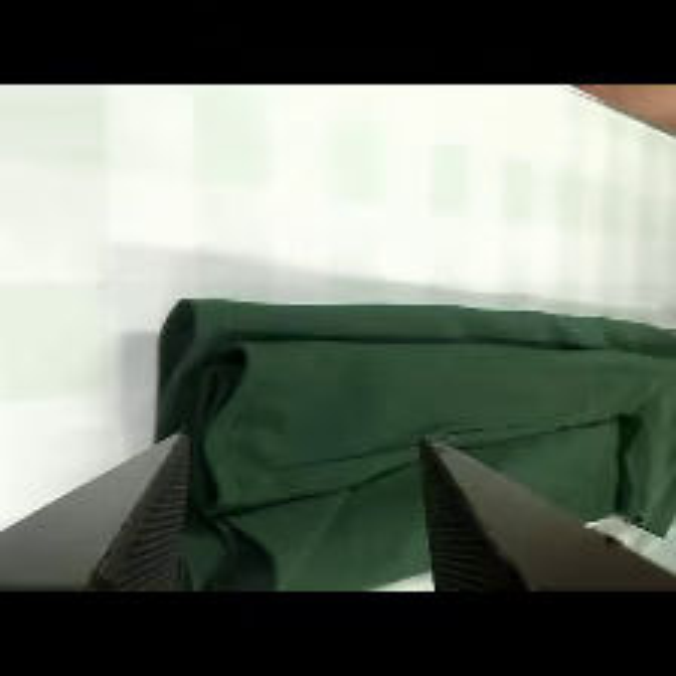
Report the point-to-point distance between the point at (402, 420) and the point at (632, 490). I need it in cm. Just the number.
27.8
If I drew a straight line from the point at (460, 363) to the point at (481, 161), how long would it be? I need it in cm. Just the number.
13.1
What is the distance between the camera and the point at (617, 445)? I need it in cm. Just the number.
52.2
